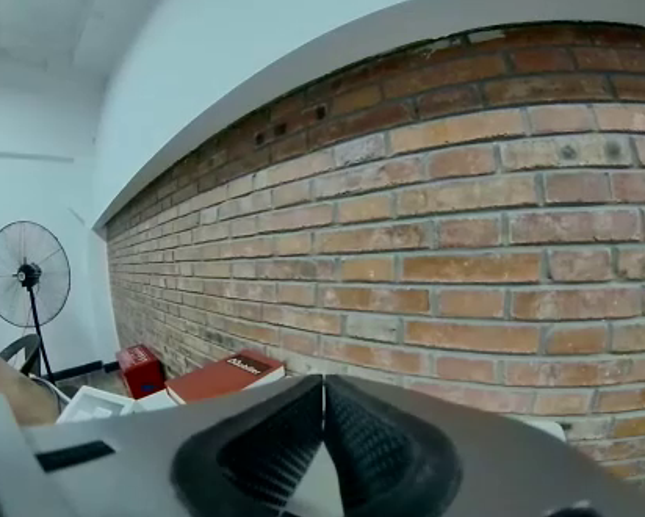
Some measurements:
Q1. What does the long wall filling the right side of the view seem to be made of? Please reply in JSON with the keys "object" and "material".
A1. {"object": "wall", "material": "brick"}

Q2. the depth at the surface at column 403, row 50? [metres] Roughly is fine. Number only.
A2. 0.35

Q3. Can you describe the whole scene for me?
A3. A gripper with dark, textured fingers is in the foreground, facing a long wall of exposed orange-brown bricks below a white upper section. On the left, a black fan on a stand is near a white wall. Two red box-like items and some white objects sit low down between the fan and the bricks.

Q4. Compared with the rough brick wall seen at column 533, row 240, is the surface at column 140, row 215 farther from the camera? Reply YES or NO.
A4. YES

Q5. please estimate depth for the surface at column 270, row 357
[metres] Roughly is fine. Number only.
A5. 0.59

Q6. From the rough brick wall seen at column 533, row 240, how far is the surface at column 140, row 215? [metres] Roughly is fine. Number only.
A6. 1.58

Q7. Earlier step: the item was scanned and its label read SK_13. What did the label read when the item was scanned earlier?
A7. The label read SK_13.

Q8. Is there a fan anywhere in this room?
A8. Yes, on the left.

